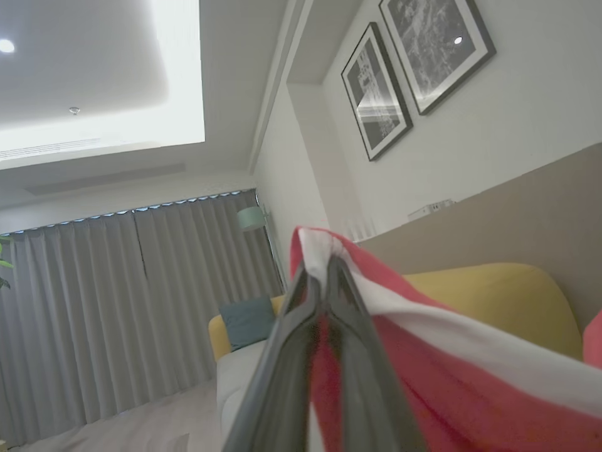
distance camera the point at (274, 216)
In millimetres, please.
about 3462mm

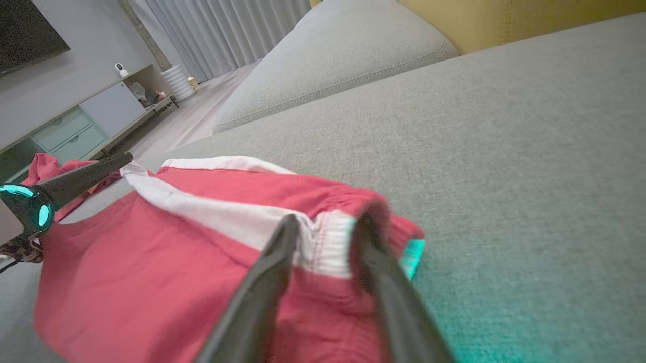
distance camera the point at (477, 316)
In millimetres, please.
about 88mm

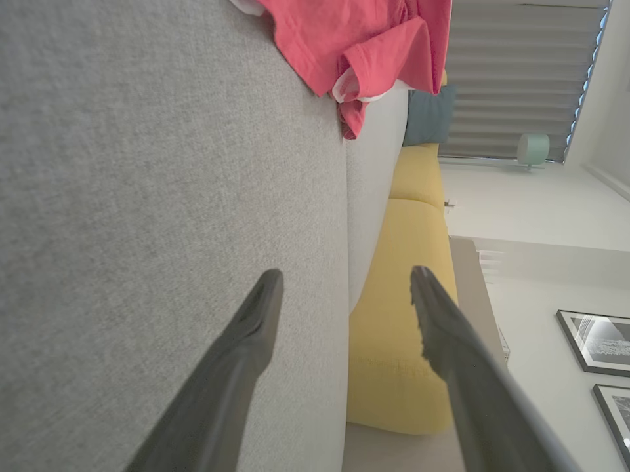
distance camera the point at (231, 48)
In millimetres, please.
about 157mm

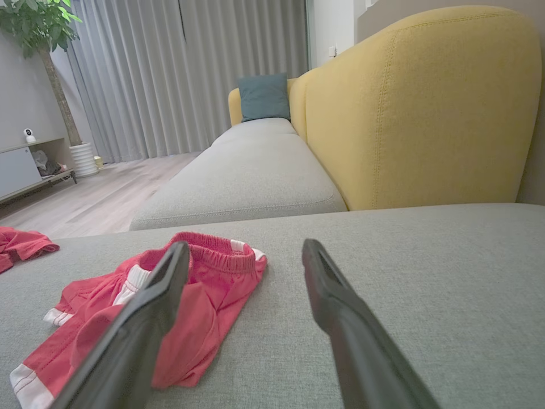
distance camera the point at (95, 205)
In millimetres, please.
about 1997mm

